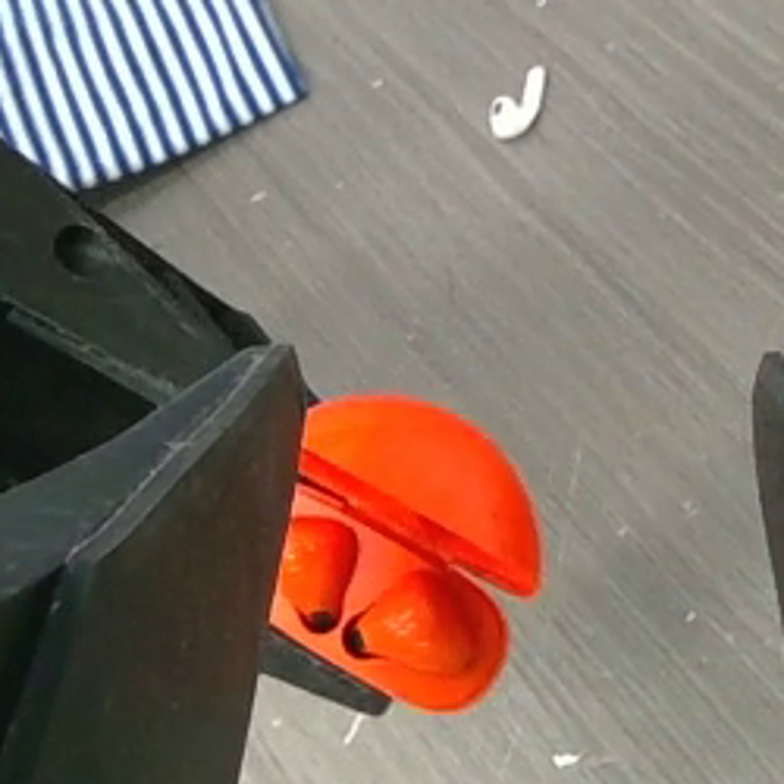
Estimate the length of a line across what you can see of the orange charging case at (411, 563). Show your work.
Real size ≈ 4.4 cm
Edges: (388, 696), (439, 409)
Size in pixels = √((439 - 388)² + (696 - 409)²) = 291 px
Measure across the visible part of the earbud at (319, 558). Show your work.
Real size ≈ 1.7 cm
Edges: (307, 628), (326, 519)
Size in pixels = √((326 - 307)² + (628 - 519)²) = 111 px
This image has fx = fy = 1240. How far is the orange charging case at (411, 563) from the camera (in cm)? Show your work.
Distance from the camera = focal length · real size / size in pixels = 1240 · 4.4 / 291 = 18.7 cm
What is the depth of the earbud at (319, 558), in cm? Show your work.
Distance from the camera = focal length · real size / size in pixels = 1240 · 1.7 / 111 = 19.0 cm
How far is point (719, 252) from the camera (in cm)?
43.0
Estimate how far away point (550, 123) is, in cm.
46.7
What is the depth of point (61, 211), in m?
0.193
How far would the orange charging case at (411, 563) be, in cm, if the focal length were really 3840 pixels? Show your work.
Distance from the camera = focal length · real size / size in pixels = 3840 · 4.4 / 291 = 58.1 cm
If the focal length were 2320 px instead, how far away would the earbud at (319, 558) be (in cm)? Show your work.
Distance from the camera = focal length · real size / size in pixels = 2320 · 1.7 / 111 = 35.5 cm
